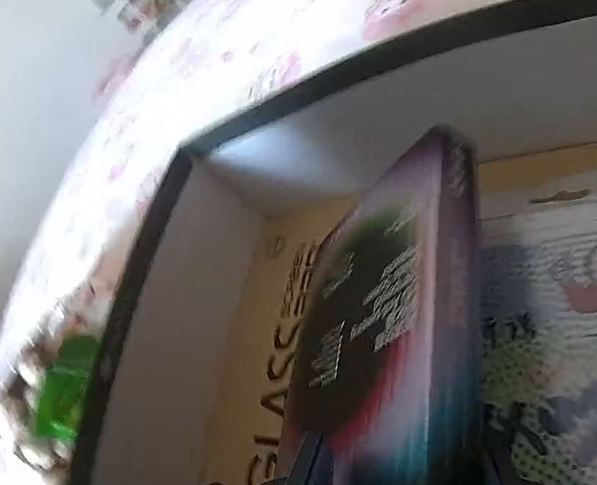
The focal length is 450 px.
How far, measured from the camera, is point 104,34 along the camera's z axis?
2129mm

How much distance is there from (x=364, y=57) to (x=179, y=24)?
115.7 centimetres

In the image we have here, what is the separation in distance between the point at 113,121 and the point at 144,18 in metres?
1.598

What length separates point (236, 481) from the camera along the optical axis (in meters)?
0.202

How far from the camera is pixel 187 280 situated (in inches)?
9.50

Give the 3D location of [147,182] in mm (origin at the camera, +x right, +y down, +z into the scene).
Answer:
(-196, -81, 563)

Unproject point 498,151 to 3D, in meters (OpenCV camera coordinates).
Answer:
(0.092, -0.046, 0.199)

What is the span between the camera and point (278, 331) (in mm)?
232

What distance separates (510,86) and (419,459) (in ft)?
0.518

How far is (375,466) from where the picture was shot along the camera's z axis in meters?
0.106

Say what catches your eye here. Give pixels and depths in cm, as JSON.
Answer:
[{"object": "rainbow-ringed package", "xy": [398, 351], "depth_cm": 12.2}]

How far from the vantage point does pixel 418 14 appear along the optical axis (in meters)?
0.352

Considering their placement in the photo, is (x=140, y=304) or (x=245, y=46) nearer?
(x=140, y=304)

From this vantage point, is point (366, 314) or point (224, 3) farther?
point (224, 3)

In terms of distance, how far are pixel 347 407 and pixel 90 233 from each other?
629 millimetres

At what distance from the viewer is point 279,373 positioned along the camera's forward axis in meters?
0.218

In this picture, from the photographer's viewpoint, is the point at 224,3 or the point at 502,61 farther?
the point at 224,3

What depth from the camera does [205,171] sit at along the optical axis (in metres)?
0.263
